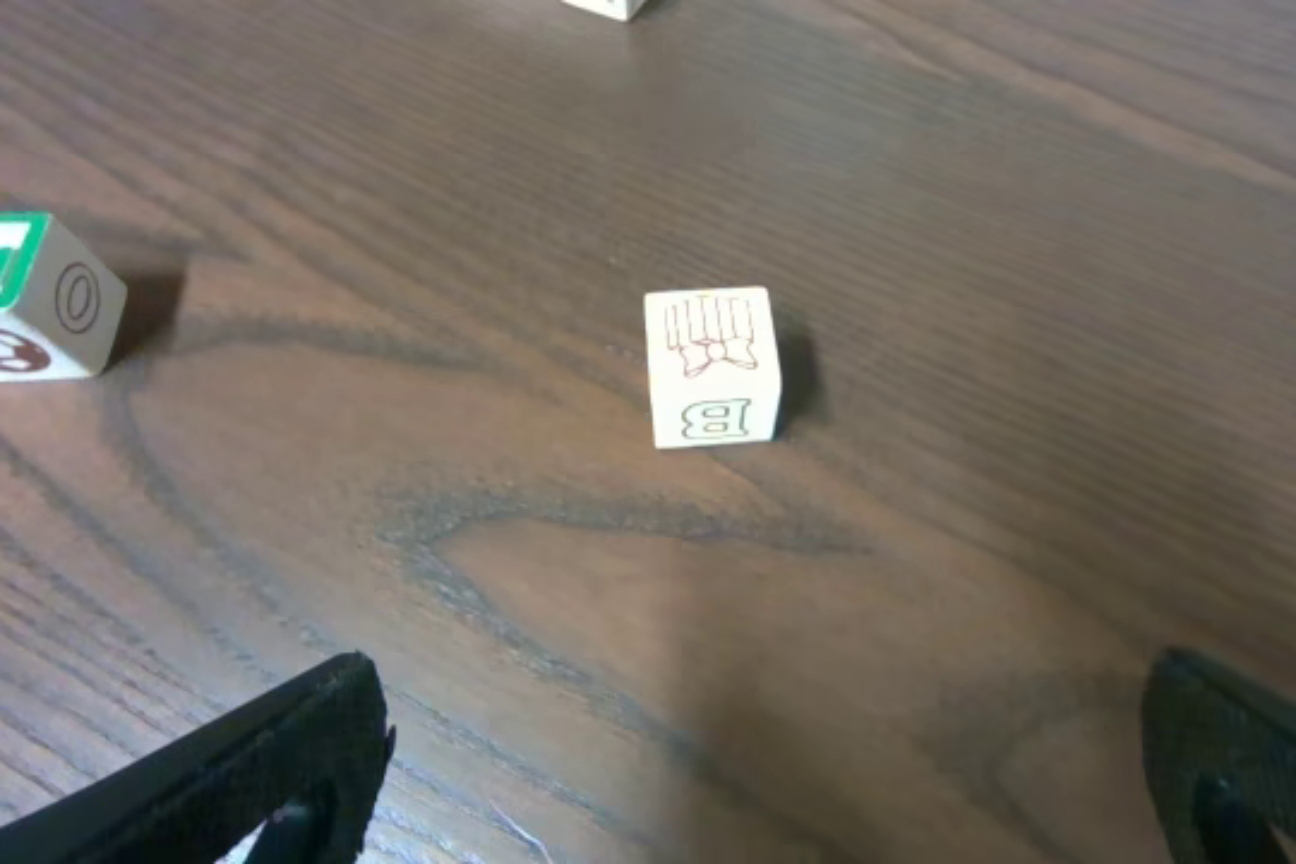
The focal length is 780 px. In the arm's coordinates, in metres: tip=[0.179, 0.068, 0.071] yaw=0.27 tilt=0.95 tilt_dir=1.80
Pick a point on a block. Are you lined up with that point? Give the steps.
Block: at (56, 296)
Going straight down, the gripper lands at: (729, 781)
Error right in the image ≈ -0.167 m
Error up in the image ≈ 0.104 m
Image right, in the arm's axes = (cos(yaw), sin(yaw)) = (cos(0.27), sin(0.27)) = (0.964, 0.267)
Image up, in the arm's axes = (-sin(yaw), cos(yaw)) = (-0.267, 0.964)
Move = error right · image right + error up · image up = -0.167 · (0.964, 0.267) + 0.104 · (-0.267, 0.964) = (-0.189, 0.056) m
Goal = tip + move = (0.179, 0.068) + (-0.189, 0.056) = (-0.010, 0.124) m
Length of the move = √((-0.189)² + 0.056²) = 0.197 m
Lined up (within 0.02 m)? 0.197 ≥ 0.02, so no
